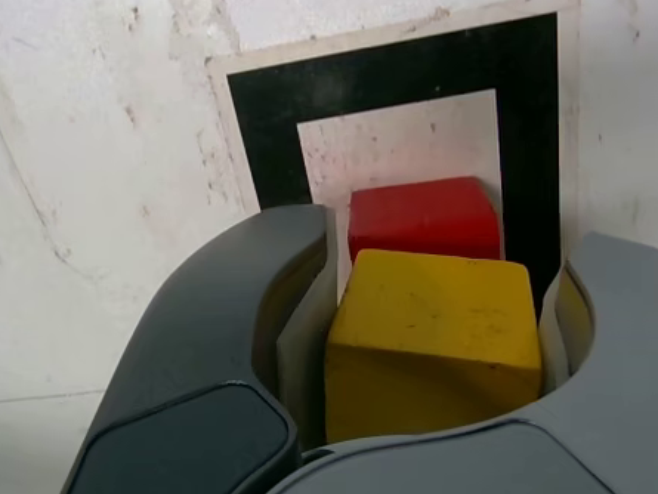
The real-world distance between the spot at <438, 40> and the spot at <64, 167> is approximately 5.1 inches.
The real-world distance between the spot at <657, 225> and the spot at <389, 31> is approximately 4.3 inches.
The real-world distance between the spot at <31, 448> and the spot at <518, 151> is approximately 9.4 inches.
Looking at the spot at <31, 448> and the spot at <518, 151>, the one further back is the spot at <31, 448>.
